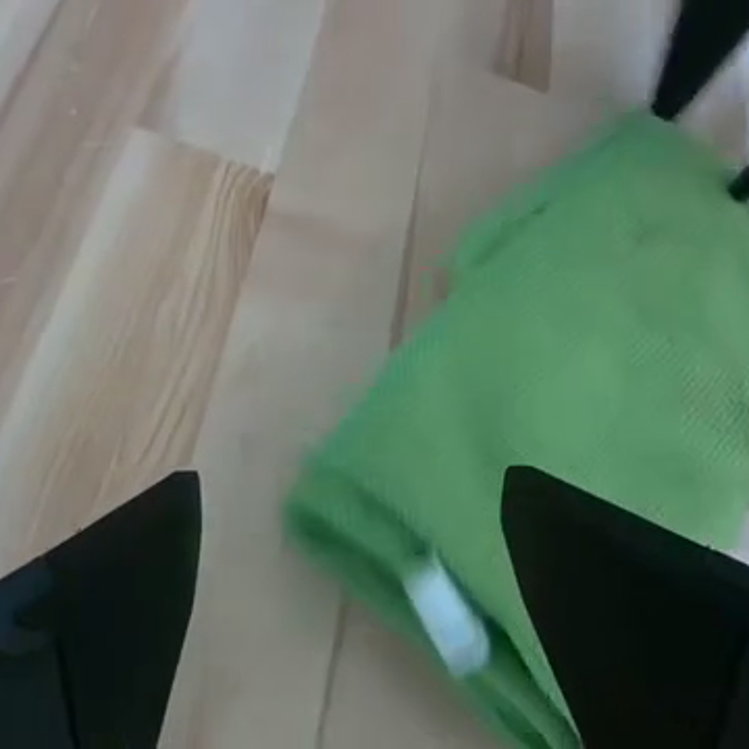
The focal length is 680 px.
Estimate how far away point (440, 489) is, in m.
0.161
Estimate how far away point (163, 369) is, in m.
0.167
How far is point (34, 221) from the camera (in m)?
0.174
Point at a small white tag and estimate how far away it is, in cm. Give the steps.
Pixel: (454, 627)
Endpoints: (419, 571), (479, 668)
Span in the image = √((479 − 419)² + (668 − 571)²) = 114 px
Physical span ≈ 2.5 cm
Distance = focal length × physical span ÷ span in the image = 680 × 2.5 ÷ 114 = 14.9 cm
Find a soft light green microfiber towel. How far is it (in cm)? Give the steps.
Pixel: (616, 360)
Endpoints: (429, 319), (737, 533)
Span in the image = √((737 − 429)² + (533 − 319)²) = 375 px
Physical span ≈ 10.5 cm
Distance = focal length × physical span ÷ span in the image = 680 × 10.5 ÷ 375 = 19.0 cm
